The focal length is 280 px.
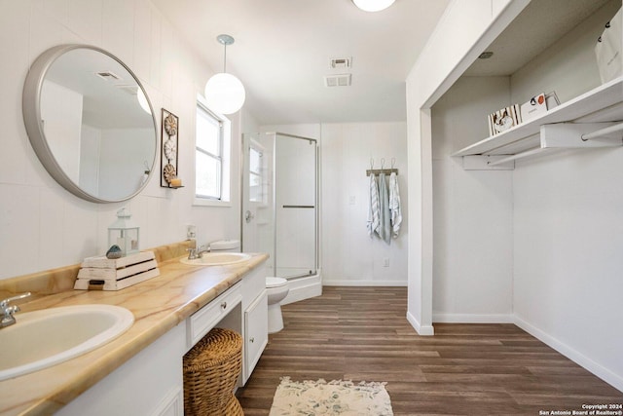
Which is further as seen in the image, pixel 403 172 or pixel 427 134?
pixel 403 172

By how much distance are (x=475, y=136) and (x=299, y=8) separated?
2016 millimetres

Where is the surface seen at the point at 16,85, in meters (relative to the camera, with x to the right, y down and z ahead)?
(-1.04, -0.43, 0.99)

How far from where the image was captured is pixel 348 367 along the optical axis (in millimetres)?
1951

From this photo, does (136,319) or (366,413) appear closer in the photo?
(136,319)

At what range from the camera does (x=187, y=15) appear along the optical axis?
1833 millimetres

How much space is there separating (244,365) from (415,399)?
101cm

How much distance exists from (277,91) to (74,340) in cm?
276

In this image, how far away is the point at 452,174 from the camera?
274cm

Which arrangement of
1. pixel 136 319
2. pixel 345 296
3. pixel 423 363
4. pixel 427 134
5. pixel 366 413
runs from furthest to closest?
pixel 345 296, pixel 427 134, pixel 423 363, pixel 366 413, pixel 136 319

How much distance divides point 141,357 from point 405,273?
3834mm

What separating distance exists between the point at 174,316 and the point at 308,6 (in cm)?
189

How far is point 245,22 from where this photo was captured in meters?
1.92

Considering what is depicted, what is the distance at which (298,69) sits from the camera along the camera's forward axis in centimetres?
257

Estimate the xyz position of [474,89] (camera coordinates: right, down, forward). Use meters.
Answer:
(1.59, -1.16, 2.73)

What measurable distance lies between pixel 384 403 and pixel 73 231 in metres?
1.79

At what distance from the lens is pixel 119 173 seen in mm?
1419

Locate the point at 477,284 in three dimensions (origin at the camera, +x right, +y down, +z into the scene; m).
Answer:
(1.61, 0.75, 2.72)

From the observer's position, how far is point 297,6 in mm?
1771

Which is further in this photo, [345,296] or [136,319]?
[345,296]

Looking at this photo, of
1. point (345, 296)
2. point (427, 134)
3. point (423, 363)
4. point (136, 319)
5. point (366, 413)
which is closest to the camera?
point (136, 319)

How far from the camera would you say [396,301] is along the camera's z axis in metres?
3.39

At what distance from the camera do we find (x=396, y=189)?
3.87 metres
